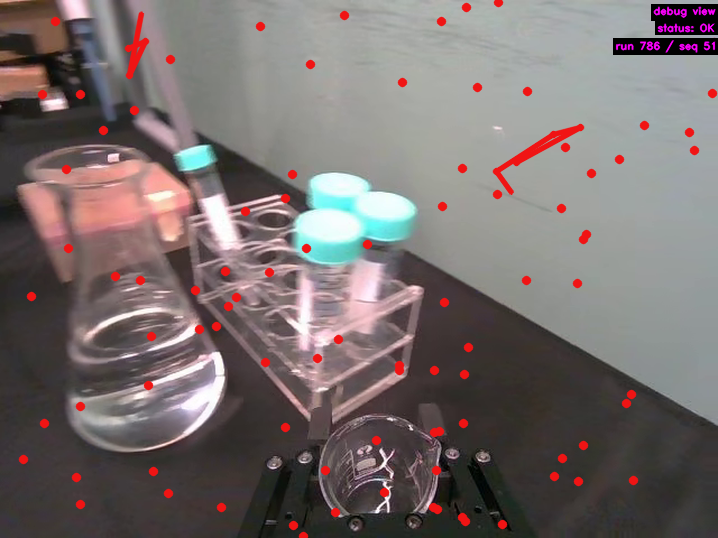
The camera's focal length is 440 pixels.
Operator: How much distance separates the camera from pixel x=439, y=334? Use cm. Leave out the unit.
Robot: 33
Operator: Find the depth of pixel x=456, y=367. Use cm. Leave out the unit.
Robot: 31
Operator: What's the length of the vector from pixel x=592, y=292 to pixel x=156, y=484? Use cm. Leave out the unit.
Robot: 45
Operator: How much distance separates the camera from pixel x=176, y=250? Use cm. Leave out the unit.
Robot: 39
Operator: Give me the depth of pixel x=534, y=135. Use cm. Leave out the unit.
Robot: 45
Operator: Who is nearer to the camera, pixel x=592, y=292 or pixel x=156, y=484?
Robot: pixel x=156, y=484
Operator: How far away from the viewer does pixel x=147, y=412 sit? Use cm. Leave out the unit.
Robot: 23
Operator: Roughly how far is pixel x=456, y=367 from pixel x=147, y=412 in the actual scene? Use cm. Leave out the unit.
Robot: 19
